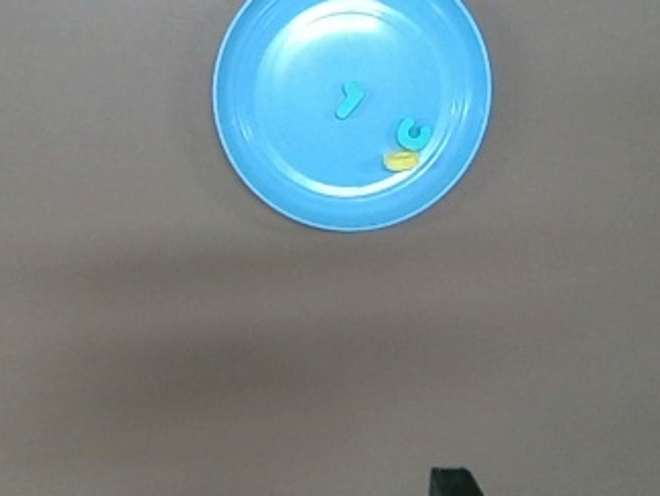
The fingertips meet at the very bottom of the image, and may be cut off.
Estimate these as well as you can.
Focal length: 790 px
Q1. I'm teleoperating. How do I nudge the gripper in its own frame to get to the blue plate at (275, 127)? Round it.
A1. Right 3 centimetres, then up 7 centimetres, then forward 42 centimetres

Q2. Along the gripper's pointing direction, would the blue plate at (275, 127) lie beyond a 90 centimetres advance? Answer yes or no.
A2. No

